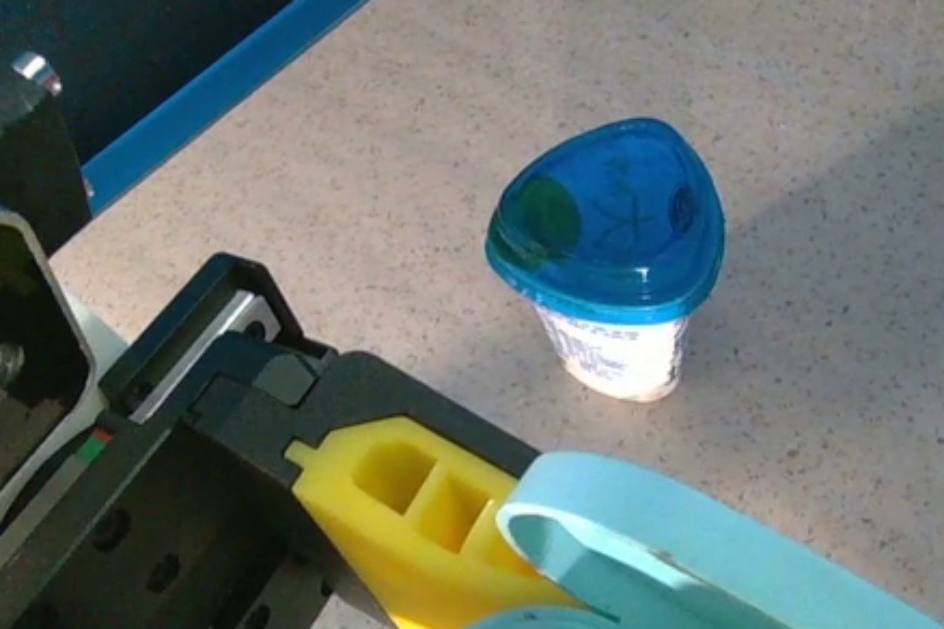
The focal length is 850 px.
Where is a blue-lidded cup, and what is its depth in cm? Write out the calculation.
Pixel: (611, 240)
Edge pixels: (549, 148), (686, 334)
Apparent size = √((686 - 549)² + (334 - 148)²) = 231 px
True size ≈ 9.7 cm
Depth = focal length × true size / apparent size = 850 × 9.7 / 231 = 35.7 cm
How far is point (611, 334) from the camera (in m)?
0.36
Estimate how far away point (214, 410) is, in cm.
12.9
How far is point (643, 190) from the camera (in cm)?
35.1
